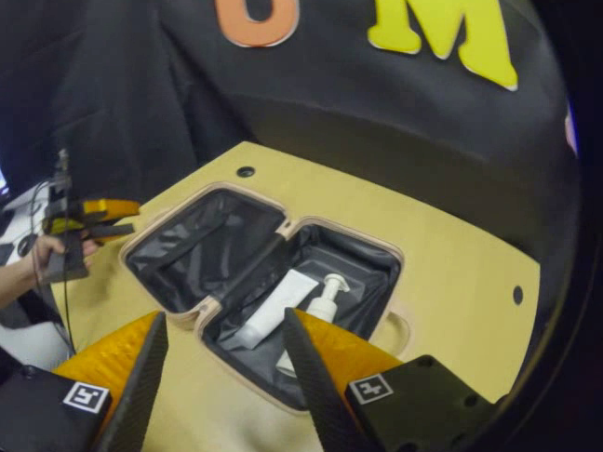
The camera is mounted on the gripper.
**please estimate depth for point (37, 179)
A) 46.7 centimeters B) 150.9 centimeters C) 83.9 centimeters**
C)

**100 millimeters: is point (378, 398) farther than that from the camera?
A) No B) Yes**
A)

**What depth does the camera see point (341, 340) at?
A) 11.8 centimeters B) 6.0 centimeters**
A)

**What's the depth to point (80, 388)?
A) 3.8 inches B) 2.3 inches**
B)

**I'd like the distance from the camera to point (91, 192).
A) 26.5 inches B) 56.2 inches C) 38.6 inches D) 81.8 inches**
C)

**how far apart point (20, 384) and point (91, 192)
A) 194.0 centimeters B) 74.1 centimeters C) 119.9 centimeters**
C)

